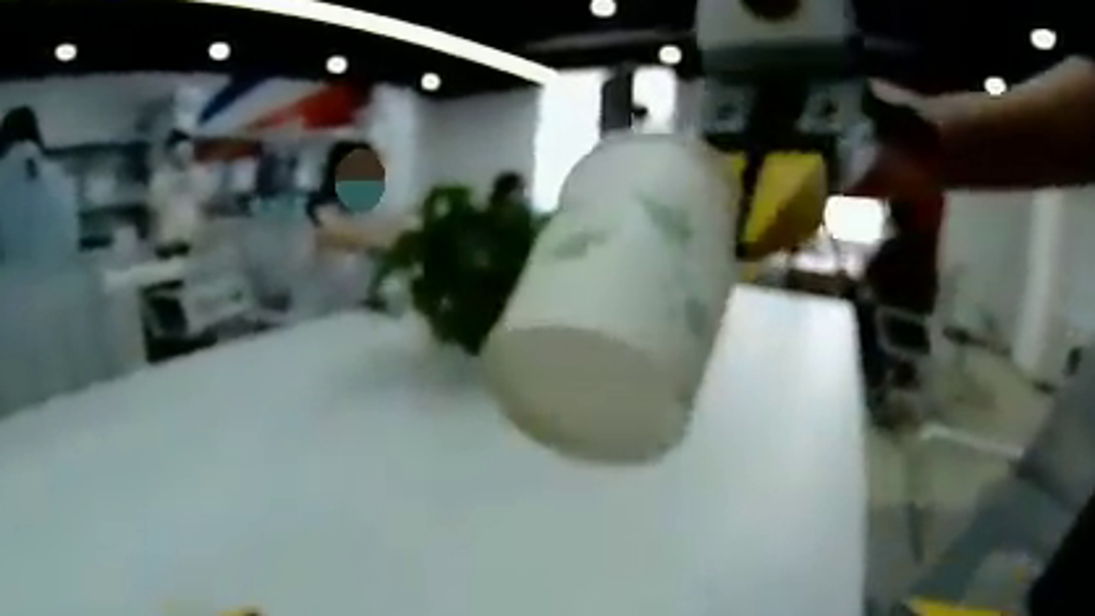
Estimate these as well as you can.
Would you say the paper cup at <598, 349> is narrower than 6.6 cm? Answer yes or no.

yes

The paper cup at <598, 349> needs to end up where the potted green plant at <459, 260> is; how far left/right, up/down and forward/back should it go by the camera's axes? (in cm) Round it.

16 cm to the left, then 16 cm up, then 64 cm forward

